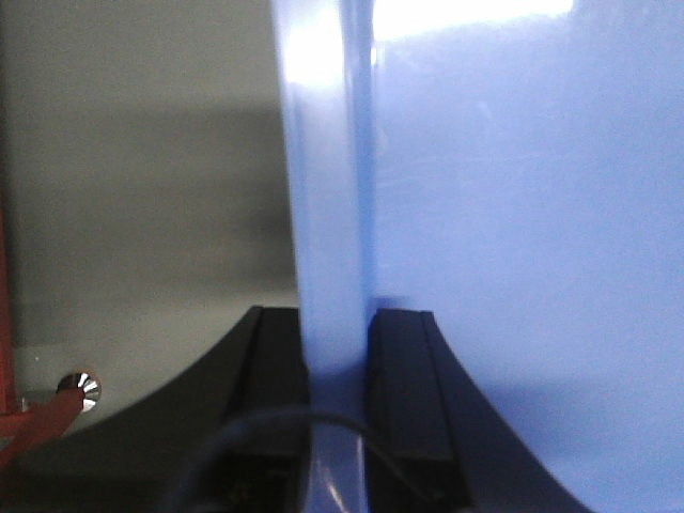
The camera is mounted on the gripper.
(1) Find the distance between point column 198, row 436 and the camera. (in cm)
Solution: 6.8 cm
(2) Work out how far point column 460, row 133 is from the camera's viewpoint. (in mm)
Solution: 139 mm
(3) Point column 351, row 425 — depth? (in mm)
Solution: 100 mm
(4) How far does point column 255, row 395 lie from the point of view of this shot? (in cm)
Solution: 8.4 cm
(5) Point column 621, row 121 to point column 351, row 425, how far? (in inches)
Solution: 4.2 in
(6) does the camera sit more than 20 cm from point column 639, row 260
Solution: no
